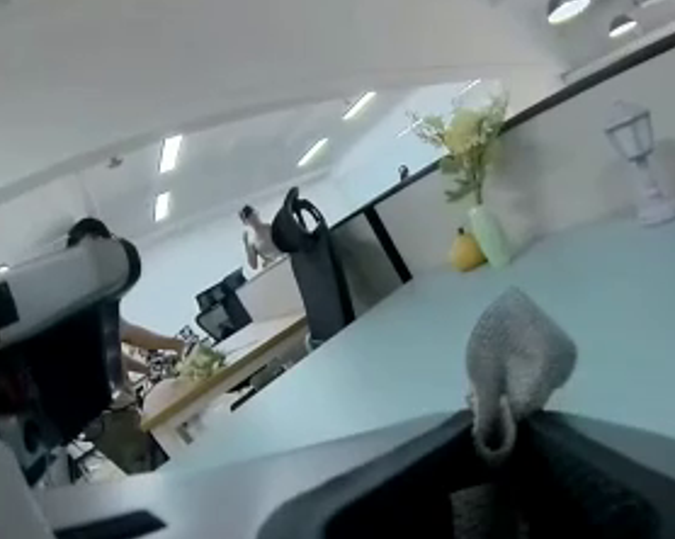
**Question:** Does the spot at pixel (265, 37) appear deeper in the image than the spot at pixel (304, 246)? (Y/N)
**Answer:** Y

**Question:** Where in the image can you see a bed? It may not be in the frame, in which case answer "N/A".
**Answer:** N/A

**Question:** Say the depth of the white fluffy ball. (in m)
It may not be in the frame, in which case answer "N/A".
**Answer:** N/A

**Question:** How far does the small grey cloth lie from the point of view of this shot? (in m)
It may not be in the frame, in which case answer "N/A".
**Answer:** 0.10 m

